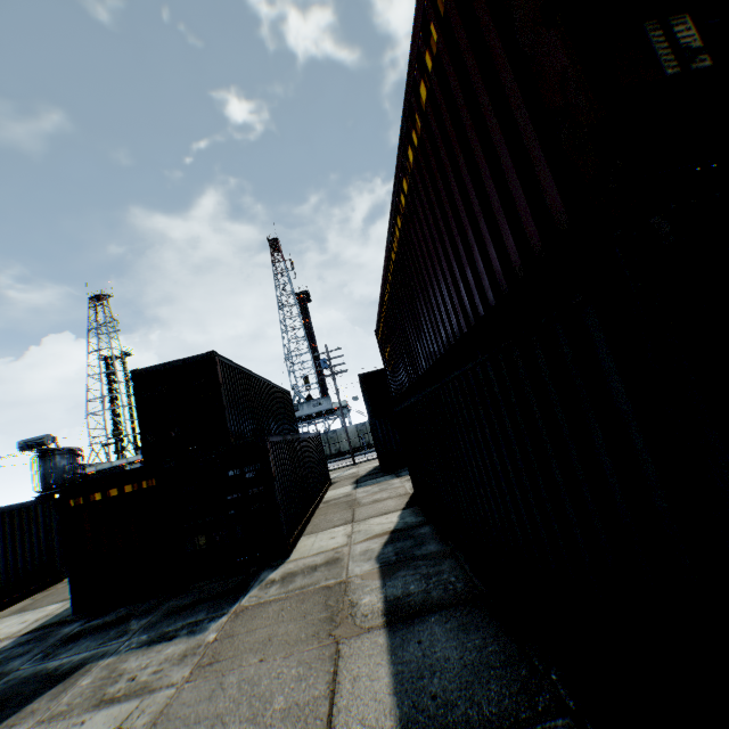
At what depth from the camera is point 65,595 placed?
10844 millimetres

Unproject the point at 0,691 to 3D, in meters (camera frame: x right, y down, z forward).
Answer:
(-5.67, 5.11, 5.68)

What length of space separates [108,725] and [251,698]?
1.76 meters

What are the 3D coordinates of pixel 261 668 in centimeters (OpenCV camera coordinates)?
(-128, 376, 451)

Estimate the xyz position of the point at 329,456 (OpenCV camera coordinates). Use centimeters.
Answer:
(-422, 1114, 4428)

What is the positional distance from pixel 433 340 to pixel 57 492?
98.5 feet

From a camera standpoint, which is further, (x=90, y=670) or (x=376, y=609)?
(x=90, y=670)

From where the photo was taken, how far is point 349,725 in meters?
3.28

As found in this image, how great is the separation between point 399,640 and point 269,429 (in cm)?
1251

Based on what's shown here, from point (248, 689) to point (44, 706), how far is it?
3220 mm

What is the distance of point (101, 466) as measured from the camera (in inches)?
2056

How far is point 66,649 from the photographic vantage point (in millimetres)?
6676

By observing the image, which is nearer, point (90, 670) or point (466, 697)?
point (466, 697)

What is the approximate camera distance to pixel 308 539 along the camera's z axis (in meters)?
10.0

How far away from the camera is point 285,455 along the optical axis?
1126 cm

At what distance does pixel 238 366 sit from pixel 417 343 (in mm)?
8893

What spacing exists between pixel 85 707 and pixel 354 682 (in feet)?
12.1

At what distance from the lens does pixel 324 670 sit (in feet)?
13.6

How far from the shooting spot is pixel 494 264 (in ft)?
9.93

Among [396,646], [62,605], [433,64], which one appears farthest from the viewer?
[62,605]

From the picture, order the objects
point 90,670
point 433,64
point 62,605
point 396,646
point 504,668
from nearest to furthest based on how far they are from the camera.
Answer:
point 433,64, point 504,668, point 396,646, point 90,670, point 62,605

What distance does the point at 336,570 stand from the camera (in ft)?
23.5

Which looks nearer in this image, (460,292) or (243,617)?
(460,292)
